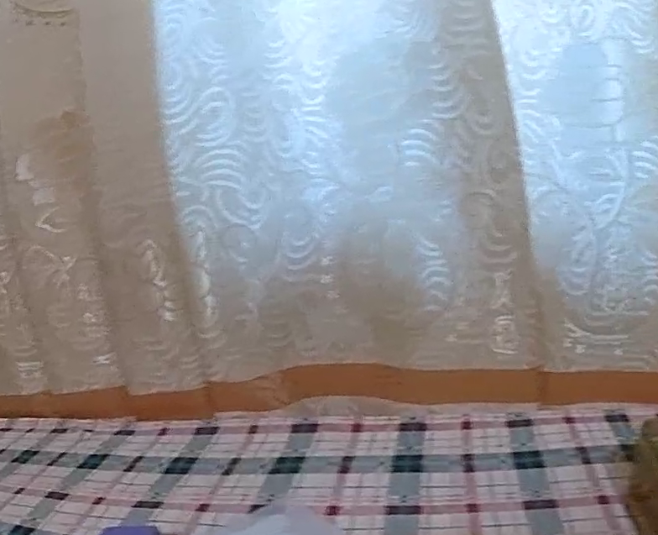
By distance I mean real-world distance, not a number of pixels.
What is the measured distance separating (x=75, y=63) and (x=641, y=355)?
538 millimetres

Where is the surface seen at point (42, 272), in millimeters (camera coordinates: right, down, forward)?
(-271, -10, 436)

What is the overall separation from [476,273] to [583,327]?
0.337ft

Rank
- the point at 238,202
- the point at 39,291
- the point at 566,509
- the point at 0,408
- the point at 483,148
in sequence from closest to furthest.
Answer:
1. the point at 566,509
2. the point at 483,148
3. the point at 238,202
4. the point at 39,291
5. the point at 0,408

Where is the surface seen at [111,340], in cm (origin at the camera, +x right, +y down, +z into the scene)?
(-20.1, 5.9, 44.1)

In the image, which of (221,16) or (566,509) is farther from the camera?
(221,16)

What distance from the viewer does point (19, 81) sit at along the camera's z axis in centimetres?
39.9

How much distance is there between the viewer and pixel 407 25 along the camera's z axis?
13.73 inches

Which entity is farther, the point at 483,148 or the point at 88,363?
the point at 88,363

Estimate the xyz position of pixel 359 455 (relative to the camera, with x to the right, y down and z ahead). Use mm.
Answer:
(22, 133, 347)

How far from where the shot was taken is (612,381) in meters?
0.380

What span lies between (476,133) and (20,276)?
16.61 inches

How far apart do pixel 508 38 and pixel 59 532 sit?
47.1 cm

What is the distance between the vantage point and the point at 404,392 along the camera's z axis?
41.6 centimetres

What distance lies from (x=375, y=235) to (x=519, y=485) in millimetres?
216

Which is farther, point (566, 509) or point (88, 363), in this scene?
point (88, 363)

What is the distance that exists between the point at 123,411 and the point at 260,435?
15.1 centimetres

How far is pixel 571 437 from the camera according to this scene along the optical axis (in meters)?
0.335

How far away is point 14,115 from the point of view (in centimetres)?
40.7

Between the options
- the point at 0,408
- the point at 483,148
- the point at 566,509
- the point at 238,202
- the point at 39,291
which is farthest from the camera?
the point at 0,408

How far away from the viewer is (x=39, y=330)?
449 millimetres

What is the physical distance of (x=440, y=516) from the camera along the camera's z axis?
26.4 cm

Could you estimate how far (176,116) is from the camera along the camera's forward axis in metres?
0.375
